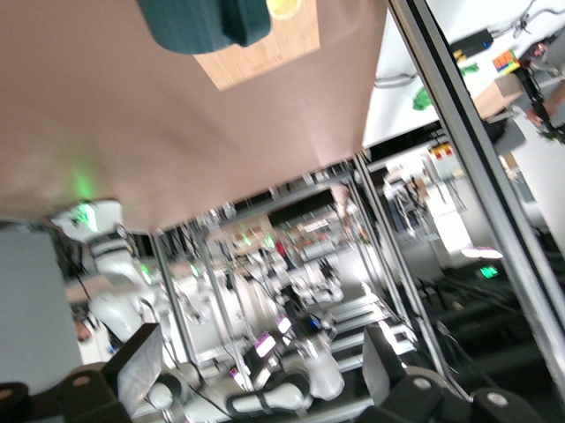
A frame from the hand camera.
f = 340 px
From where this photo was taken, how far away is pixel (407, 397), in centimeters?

It's roughly 9.8 cm from the lens.

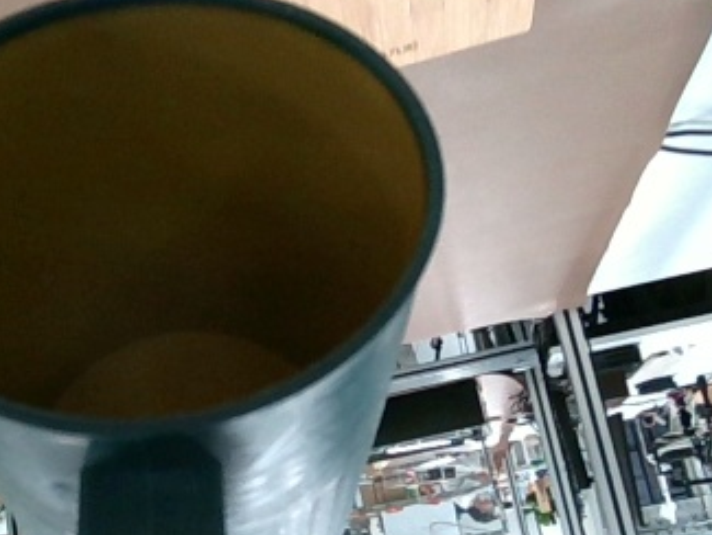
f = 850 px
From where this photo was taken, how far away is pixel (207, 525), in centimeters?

It's roughly 10.1 cm from the lens.

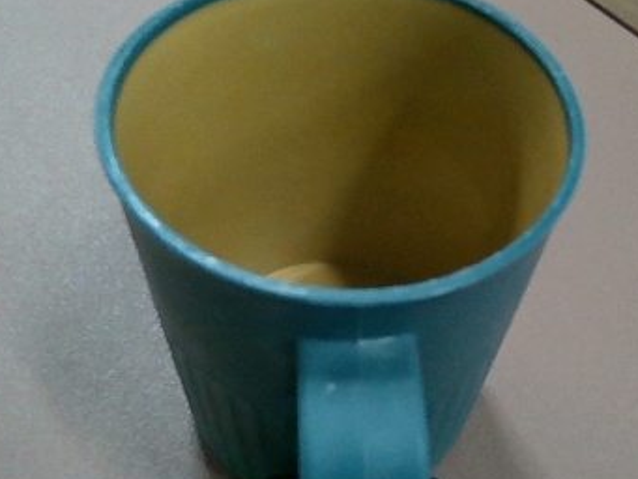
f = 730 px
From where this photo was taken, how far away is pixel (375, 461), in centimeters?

It's roughly 9.8 cm from the lens.

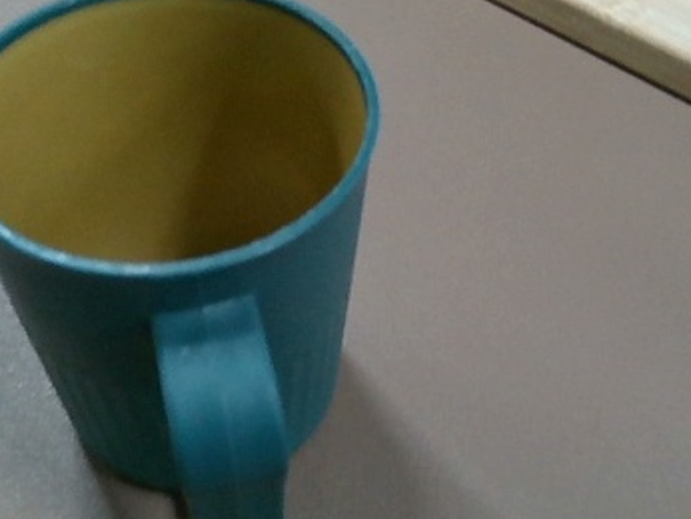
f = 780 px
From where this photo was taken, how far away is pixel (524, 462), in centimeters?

It's roughly 20.7 cm from the lens.

